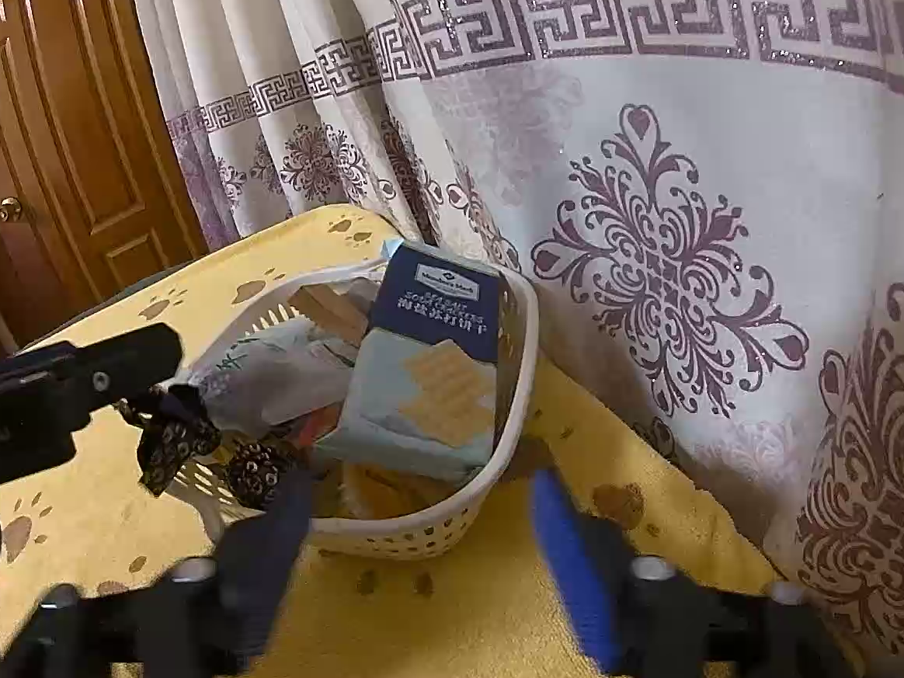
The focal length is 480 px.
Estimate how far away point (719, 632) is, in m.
0.060
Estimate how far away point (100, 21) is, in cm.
82.7
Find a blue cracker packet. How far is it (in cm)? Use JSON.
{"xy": [416, 411], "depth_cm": 16.1}
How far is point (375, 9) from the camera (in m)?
0.297
